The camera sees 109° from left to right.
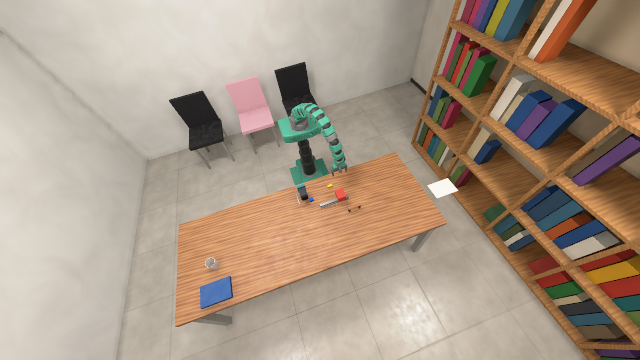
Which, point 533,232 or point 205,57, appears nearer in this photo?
point 533,232

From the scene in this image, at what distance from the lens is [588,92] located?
4.330 feet

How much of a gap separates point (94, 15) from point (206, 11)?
1.011 m

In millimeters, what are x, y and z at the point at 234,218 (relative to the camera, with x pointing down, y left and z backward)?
(335, 744, -1995)

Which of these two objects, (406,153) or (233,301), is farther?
(406,153)

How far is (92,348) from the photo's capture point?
6.428 feet

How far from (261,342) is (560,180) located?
267.3 centimetres

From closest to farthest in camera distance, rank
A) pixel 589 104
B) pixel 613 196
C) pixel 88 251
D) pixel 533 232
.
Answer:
pixel 589 104 → pixel 613 196 → pixel 533 232 → pixel 88 251

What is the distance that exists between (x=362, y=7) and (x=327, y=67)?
829mm

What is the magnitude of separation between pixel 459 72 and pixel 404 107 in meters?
1.556

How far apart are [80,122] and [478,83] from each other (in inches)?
164.17

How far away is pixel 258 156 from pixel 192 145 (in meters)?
0.862

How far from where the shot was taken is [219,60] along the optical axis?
2850 millimetres

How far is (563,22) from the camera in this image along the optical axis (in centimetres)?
133.6

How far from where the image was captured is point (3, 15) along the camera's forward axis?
2026mm

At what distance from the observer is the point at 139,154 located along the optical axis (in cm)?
346.5

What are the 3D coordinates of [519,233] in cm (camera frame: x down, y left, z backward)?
(48.9, -182.2, -209.4)

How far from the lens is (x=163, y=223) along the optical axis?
2911mm

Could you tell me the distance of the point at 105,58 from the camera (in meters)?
2.479

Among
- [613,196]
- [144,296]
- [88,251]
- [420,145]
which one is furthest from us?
[420,145]

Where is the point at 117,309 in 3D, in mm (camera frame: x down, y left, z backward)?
(1298, 2029, -2298)

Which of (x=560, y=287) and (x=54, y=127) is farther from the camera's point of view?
(x=54, y=127)

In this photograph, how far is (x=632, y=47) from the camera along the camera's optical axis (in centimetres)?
136.2
